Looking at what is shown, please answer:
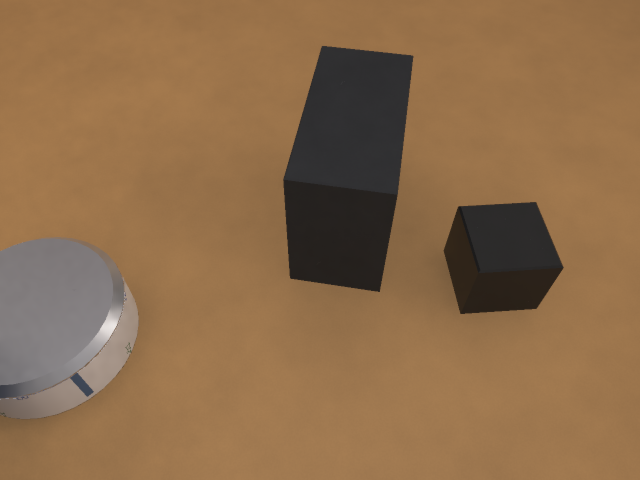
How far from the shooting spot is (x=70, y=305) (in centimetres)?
25.0

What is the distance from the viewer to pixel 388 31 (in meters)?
0.446

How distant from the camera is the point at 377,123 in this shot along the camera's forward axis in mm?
257

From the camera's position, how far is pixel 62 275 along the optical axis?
0.260m

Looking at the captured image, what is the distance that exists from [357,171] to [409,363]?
102 millimetres

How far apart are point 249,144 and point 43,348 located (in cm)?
18.5

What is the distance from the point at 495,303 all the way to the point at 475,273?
32 mm

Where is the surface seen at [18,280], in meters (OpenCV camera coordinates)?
(-0.144, 0.019, 0.258)

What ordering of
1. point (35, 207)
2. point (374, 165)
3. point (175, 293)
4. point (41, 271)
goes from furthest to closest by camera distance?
point (35, 207) > point (175, 293) > point (41, 271) > point (374, 165)

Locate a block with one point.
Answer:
(500,257)

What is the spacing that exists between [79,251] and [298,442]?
0.463 ft

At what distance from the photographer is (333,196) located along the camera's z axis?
0.239m

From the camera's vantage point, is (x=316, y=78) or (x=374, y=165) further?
(x=316, y=78)

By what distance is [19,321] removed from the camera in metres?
0.245

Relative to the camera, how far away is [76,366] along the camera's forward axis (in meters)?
0.235

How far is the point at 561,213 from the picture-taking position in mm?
331

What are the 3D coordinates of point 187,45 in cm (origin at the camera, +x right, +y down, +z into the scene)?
(-10.6, -15.5, 43.2)

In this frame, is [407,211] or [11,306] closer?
[11,306]
